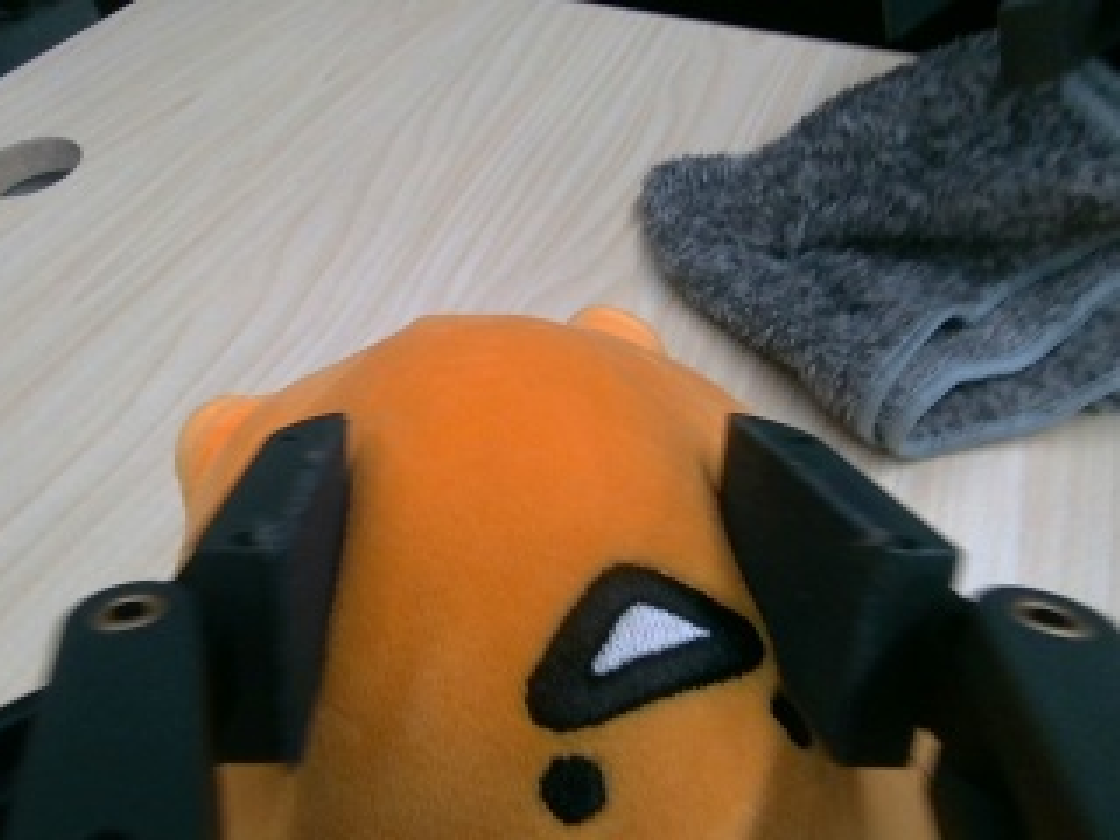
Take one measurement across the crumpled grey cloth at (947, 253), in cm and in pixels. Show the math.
True size: about 11.7 cm
Endpoints: (875, 78), (1024, 437)
Size in pixels = sqrt((1024 - 875)^2 + (437 - 78)^2) = 389 px
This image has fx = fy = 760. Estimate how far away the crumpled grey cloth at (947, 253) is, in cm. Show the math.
Depth = focal length * true size / size in pixels = 760 * 11.7 / 389 = 22.9 cm
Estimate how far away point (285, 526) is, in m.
0.072
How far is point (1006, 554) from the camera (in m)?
0.201
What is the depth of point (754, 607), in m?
0.088
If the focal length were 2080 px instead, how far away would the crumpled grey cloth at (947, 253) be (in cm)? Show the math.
Depth = focal length * true size / size in pixels = 2080 * 11.7 / 389 = 62.6 cm
